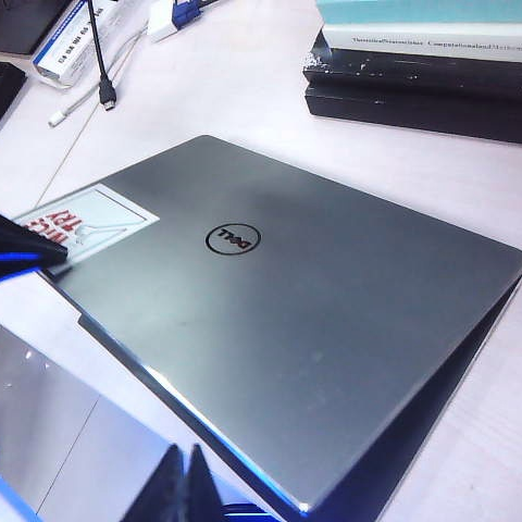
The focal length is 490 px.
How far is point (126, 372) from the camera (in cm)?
45.6
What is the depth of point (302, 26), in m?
0.53
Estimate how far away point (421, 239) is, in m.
0.33
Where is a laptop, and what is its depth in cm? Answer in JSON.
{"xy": [308, 318], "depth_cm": 27.6}
